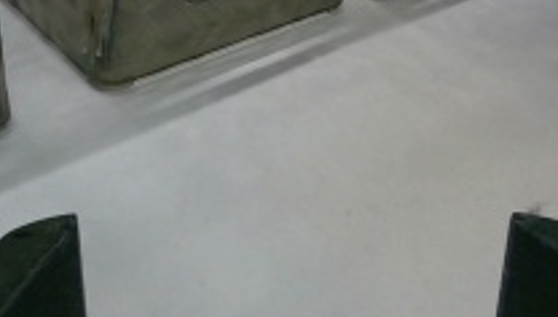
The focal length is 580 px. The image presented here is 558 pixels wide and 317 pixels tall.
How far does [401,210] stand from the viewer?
21.5 cm

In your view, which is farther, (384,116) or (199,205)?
(384,116)

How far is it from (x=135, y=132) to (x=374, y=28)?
0.150 m

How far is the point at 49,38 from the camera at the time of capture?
239mm

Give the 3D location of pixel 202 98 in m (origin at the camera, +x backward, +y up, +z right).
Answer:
(-0.237, 0.024, -0.031)

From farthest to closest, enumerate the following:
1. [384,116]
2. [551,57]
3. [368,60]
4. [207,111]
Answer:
[551,57], [368,60], [384,116], [207,111]

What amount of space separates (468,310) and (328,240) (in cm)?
5.0

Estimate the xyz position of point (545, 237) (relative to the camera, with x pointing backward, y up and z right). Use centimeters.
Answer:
(-8.9, -1.2, 4.0)

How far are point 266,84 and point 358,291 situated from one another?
10.6cm

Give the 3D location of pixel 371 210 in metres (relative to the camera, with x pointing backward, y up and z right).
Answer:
(-0.211, -0.019, 0.033)

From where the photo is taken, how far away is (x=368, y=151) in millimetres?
235

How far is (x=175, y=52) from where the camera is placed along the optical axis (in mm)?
239

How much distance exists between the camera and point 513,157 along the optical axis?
0.253m

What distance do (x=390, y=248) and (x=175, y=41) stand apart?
0.116 meters

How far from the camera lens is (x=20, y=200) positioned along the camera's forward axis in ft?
0.590

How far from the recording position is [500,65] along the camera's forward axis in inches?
12.13

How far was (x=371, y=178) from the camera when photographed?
0.736 feet

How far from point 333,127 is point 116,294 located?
11.7 centimetres

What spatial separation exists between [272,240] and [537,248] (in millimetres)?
110

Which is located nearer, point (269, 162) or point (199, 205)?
point (199, 205)

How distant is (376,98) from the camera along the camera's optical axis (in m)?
0.264

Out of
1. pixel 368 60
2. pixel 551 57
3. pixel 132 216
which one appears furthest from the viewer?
pixel 551 57

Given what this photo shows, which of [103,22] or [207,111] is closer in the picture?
[103,22]
